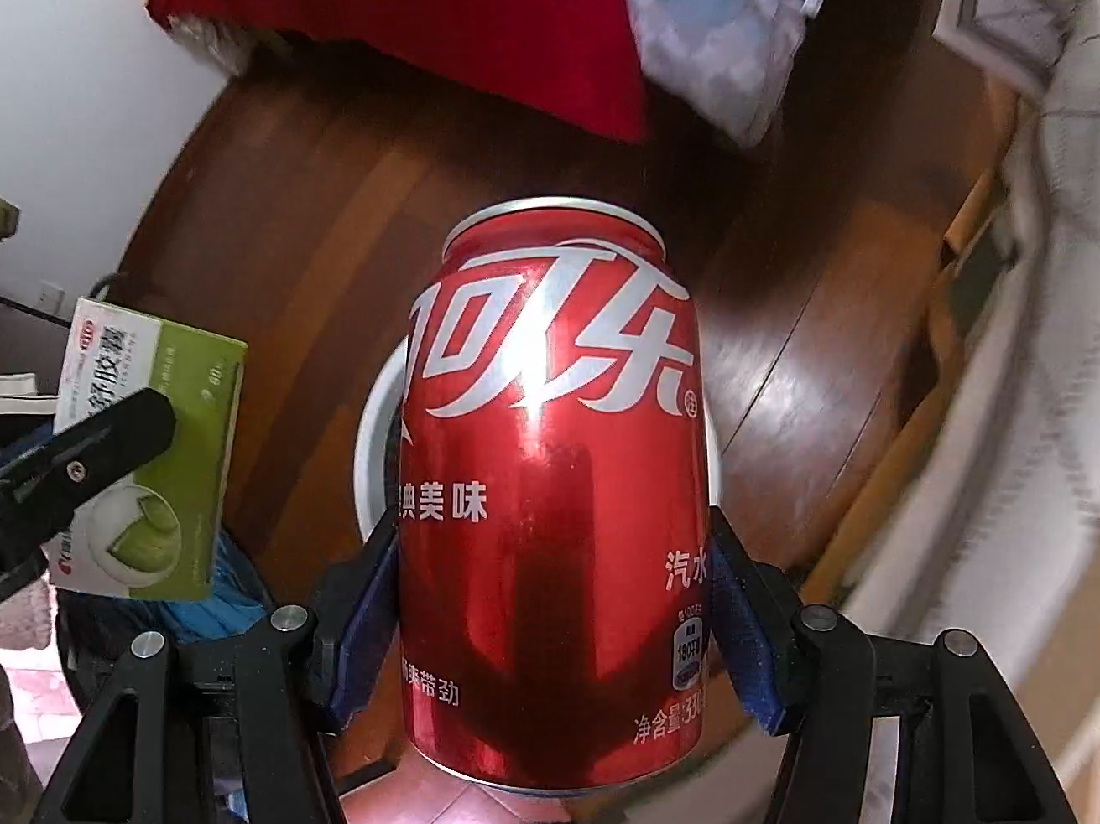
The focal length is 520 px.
Of the red cola can and the white bin, which has the smaller depth?

Looks like the red cola can.

How wide is the red cola can, so I know how far to open the claw?

5.9 centimetres, roughly.

Estimate the camera's range to the red-covered bed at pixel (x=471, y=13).

Around 47.2 centimetres.

